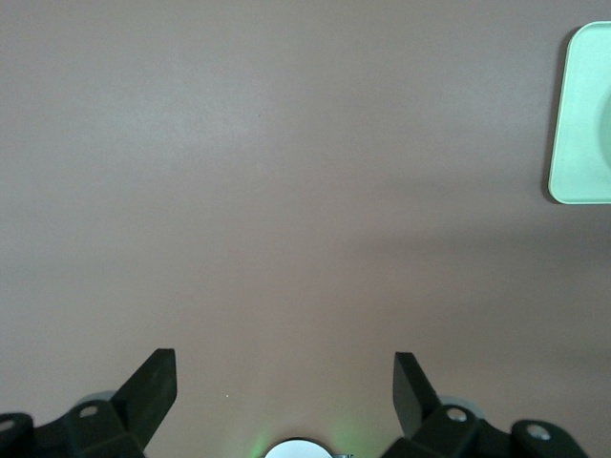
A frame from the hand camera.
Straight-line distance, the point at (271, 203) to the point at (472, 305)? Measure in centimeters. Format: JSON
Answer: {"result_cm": 38}
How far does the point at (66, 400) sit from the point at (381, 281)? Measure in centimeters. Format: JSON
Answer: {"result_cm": 63}
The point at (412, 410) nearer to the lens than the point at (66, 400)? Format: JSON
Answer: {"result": true}
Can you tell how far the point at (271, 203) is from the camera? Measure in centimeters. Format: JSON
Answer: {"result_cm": 61}
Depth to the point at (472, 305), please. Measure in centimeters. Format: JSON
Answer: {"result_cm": 64}
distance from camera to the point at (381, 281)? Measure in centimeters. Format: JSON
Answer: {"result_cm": 63}
